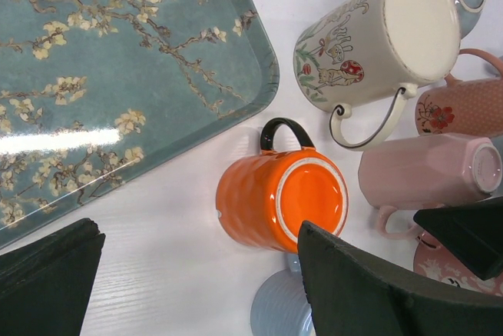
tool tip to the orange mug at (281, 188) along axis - 2.9 inches
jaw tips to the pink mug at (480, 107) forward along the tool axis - 9.0 inches
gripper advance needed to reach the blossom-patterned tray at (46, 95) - 5.3 inches
